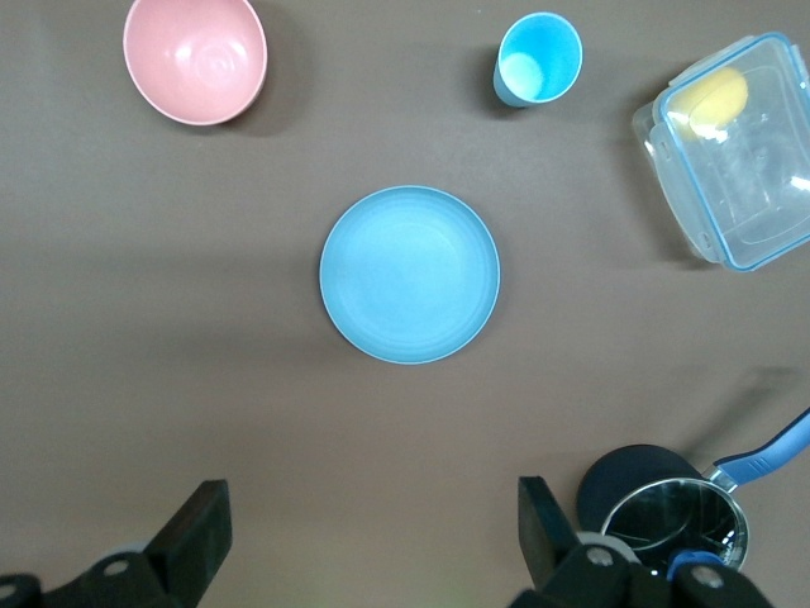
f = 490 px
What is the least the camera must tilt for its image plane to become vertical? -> 78°.
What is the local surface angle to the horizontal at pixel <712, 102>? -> 15°.
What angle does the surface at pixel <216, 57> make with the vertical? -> 85°.
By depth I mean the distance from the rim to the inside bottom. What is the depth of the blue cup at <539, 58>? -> 6 cm.
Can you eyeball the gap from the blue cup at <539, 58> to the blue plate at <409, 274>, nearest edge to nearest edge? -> 11 cm.
